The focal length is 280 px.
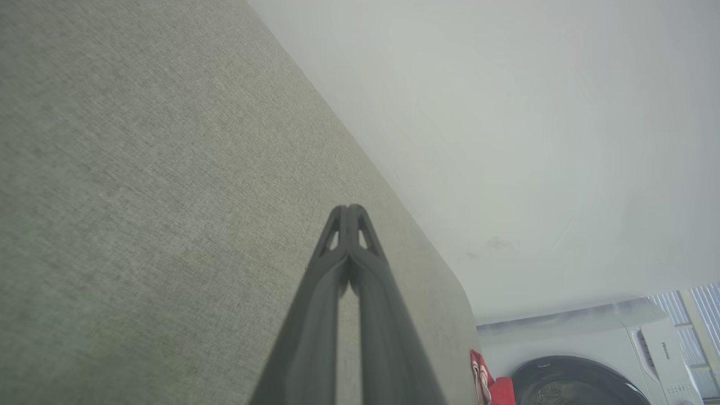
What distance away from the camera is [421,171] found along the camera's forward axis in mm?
721

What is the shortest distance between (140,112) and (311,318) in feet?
0.59

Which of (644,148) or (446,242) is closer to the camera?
(644,148)

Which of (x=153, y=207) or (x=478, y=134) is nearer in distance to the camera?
(x=153, y=207)

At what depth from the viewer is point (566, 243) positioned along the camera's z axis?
33.06 inches

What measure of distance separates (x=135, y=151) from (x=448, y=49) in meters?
0.55

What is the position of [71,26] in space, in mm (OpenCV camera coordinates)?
(-167, -96, 149)

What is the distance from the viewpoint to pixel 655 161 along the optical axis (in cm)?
63.6

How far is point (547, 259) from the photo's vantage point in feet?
2.92

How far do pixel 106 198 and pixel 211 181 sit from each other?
0.199 feet

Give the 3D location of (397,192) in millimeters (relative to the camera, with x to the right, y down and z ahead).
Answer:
(110, 1, 773)

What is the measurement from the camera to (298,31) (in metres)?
0.54

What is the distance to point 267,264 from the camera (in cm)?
20.2

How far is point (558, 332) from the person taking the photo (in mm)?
1064

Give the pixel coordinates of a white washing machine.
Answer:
[567,382]

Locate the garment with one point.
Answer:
(486,379)

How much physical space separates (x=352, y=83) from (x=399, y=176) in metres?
0.27

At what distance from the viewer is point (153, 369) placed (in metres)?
0.13

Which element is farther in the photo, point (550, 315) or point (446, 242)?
point (550, 315)
